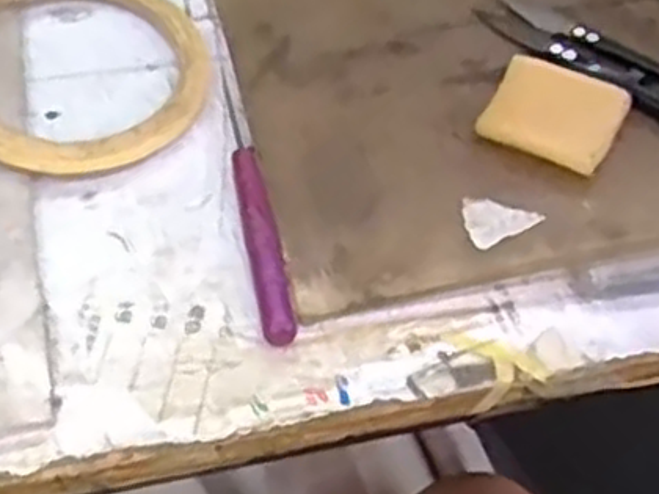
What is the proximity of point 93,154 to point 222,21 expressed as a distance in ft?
0.272

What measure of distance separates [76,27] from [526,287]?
0.616 feet

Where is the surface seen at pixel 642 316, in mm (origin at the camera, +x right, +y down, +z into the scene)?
(91, 20, 297)

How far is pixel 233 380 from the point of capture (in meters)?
0.277

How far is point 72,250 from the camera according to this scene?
0.302 m

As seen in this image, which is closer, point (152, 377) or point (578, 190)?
point (152, 377)

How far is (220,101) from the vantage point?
0.345 meters

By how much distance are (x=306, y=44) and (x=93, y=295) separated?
0.120 m

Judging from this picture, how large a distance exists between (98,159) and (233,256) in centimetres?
5.5

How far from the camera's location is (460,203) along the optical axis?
0.308 m

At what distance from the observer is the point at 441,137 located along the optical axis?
1.067ft

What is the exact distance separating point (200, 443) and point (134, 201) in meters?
0.088

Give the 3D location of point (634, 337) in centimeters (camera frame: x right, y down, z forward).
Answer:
(8.7, 2.6, 29.1)

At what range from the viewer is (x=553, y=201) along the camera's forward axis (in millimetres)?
307

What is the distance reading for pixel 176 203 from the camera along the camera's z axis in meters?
0.318

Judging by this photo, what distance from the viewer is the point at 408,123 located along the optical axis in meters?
0.329

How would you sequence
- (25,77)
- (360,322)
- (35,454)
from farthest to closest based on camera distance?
(25,77), (360,322), (35,454)

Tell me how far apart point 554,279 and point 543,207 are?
22 millimetres

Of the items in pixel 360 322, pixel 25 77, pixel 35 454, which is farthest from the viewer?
pixel 25 77

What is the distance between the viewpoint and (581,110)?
31.5 cm

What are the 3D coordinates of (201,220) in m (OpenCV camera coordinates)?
(-0.040, -0.008, 0.313)

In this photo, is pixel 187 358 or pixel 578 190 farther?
pixel 578 190

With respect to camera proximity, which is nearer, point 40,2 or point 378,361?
point 378,361
